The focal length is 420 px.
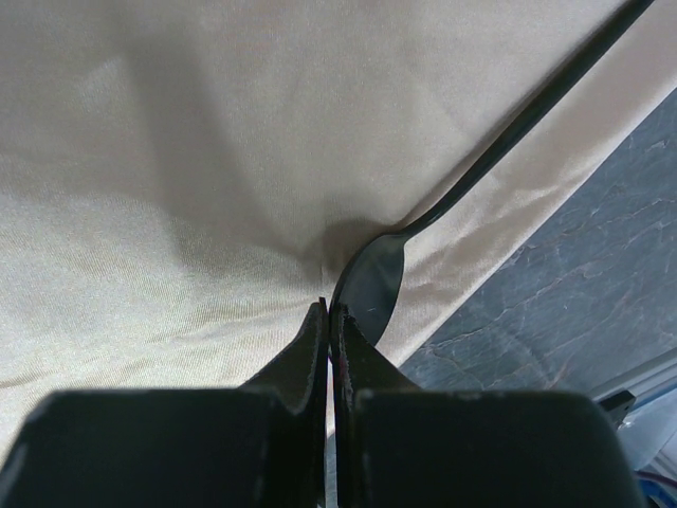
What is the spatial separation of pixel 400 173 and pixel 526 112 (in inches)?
2.17

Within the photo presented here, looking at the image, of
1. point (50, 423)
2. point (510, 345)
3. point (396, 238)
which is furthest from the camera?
point (510, 345)

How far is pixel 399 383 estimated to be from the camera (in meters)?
0.08

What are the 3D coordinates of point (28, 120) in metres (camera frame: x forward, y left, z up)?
(0.096, 0.073, 0.032)

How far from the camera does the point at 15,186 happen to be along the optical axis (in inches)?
4.04

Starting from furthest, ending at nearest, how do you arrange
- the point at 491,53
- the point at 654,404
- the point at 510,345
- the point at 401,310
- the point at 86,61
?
1. the point at 654,404
2. the point at 510,345
3. the point at 401,310
4. the point at 491,53
5. the point at 86,61

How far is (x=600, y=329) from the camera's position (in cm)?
29.6

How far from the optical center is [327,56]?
4.60 inches

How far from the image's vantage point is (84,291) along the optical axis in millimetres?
124

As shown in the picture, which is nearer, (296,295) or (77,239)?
(77,239)

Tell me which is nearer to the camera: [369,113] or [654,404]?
[369,113]

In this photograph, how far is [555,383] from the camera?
0.32 metres

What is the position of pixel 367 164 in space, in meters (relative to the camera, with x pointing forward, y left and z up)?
(0.142, -0.011, 0.031)

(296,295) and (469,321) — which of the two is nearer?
(296,295)

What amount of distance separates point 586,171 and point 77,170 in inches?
7.30

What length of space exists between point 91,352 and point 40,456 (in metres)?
0.12

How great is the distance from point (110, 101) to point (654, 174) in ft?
0.83

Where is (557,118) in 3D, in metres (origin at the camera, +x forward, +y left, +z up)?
(0.160, -0.087, 0.054)

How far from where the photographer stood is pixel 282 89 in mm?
117

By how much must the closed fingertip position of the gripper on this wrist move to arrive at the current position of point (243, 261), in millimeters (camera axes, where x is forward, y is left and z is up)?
(-7, 30, 18)

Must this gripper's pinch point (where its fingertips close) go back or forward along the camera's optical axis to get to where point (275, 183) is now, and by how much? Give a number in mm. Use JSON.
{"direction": "back", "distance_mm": 18}

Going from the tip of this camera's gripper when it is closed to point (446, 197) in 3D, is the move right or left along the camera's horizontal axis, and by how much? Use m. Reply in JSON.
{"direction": "right", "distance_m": 0.045}

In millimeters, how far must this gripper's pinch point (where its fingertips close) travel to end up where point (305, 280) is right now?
17

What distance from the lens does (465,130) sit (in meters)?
0.15

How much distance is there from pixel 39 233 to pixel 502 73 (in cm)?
15.3

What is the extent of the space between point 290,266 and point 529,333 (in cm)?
17.7

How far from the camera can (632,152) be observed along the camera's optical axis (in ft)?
0.66
